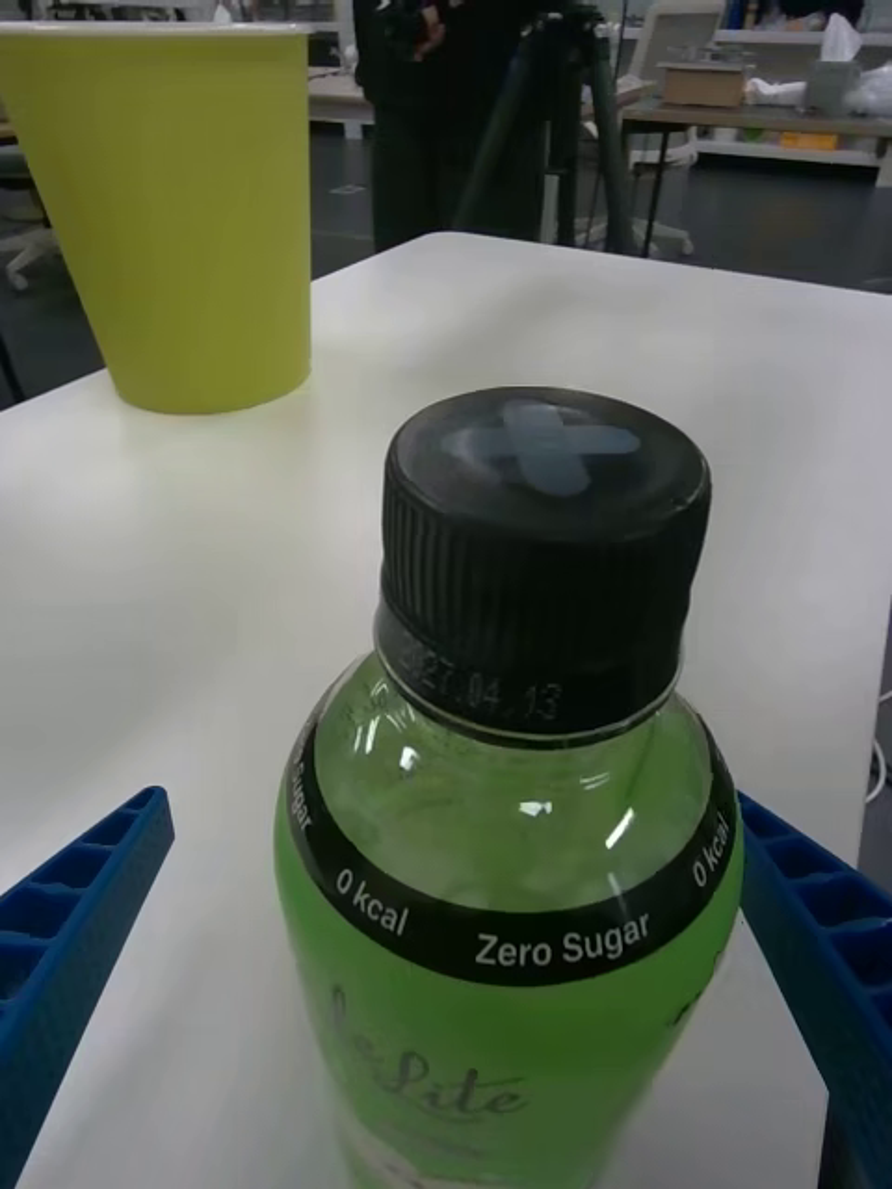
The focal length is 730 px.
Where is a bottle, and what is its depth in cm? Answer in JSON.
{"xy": [497, 877], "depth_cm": 7.4}
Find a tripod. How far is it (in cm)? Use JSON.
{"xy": [567, 47], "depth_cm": 133.6}
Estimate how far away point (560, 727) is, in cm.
6.7
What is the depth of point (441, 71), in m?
1.474
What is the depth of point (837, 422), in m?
0.543
